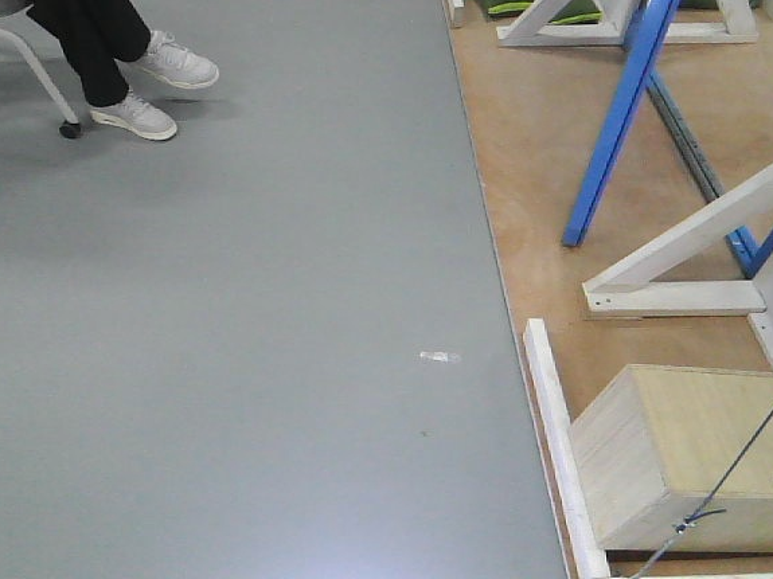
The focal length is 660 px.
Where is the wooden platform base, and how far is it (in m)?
(731, 100), 2.052 m
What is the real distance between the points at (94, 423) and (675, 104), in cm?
186.4
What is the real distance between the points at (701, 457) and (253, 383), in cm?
87.5
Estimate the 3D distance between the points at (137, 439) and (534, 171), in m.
1.225
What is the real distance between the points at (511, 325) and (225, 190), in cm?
86.1
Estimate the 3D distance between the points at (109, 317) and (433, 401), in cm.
78.8
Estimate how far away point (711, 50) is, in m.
2.210
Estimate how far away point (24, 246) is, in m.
1.727
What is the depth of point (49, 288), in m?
1.641
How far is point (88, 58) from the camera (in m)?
1.793
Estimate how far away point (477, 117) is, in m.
2.007
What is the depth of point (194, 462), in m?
1.335
